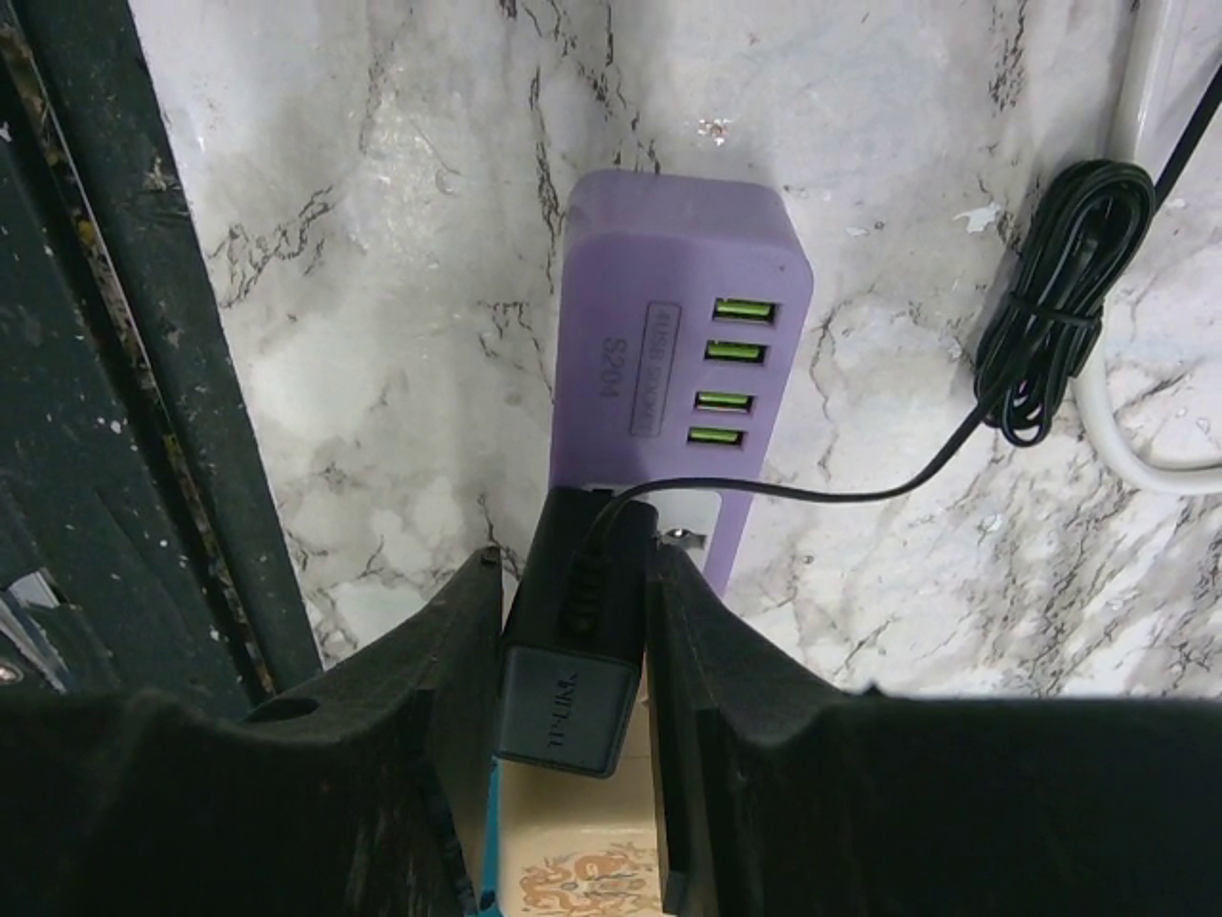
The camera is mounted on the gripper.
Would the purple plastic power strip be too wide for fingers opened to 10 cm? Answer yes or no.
no

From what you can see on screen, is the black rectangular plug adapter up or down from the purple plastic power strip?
down

